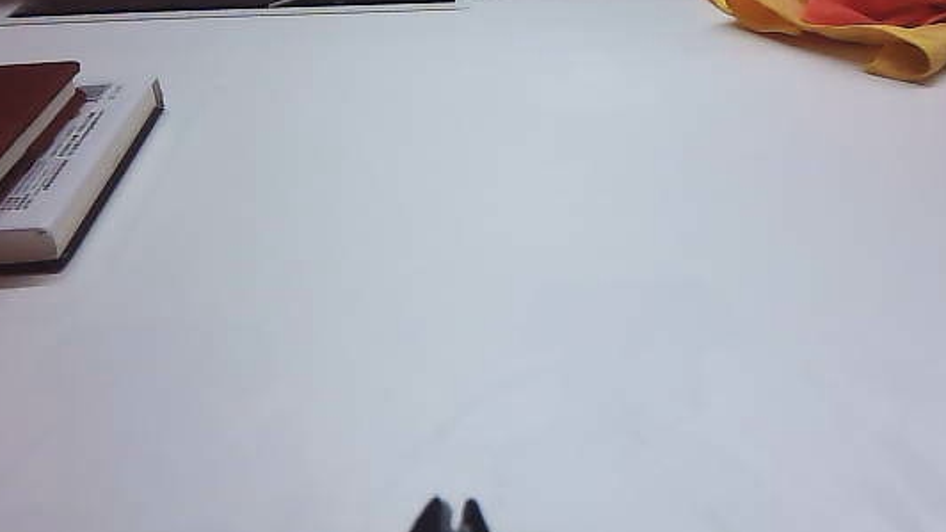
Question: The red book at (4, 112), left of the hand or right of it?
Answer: Left

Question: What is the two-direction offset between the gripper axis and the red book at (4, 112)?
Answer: Left by 10.2 in, down by 4.0 in

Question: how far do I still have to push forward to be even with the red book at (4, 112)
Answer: About 11.8 in

